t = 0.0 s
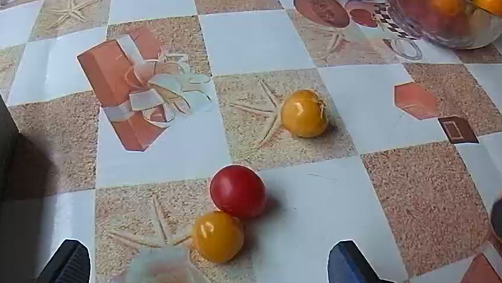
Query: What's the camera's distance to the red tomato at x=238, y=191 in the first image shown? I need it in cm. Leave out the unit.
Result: 14.1
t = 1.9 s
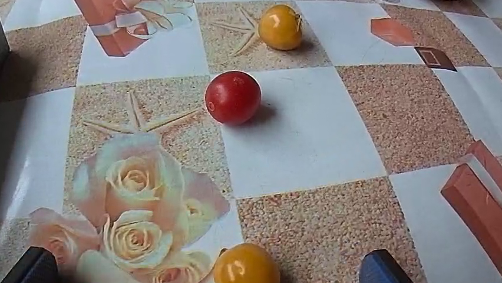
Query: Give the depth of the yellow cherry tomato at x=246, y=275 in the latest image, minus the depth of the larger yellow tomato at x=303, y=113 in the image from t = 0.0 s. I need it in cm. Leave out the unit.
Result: -6.9
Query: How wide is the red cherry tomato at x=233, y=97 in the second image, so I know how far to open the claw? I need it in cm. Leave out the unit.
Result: 2.3
